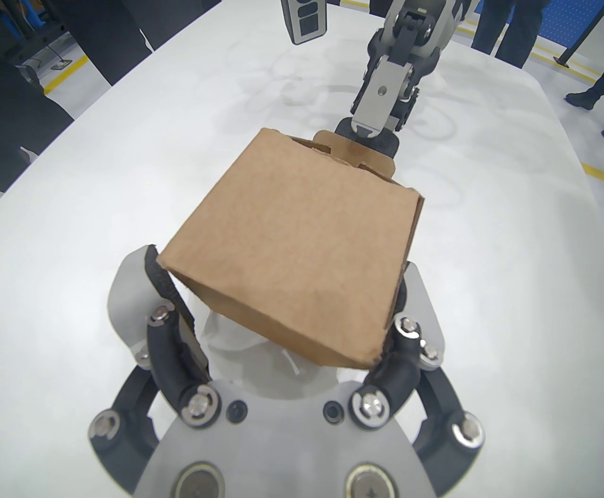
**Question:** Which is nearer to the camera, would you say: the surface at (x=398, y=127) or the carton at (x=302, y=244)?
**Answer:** The carton at (x=302, y=244) is closer to the camera.

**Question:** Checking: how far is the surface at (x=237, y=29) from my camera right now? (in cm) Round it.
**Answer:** I'd say 32 cm.

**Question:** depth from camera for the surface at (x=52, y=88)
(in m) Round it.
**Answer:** 1.25 m, roughly.

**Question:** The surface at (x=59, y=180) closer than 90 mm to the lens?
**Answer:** no

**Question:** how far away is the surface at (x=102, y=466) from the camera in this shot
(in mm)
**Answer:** I'd say 104 mm.

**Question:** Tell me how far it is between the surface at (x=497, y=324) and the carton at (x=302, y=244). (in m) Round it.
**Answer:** ~0.18 m

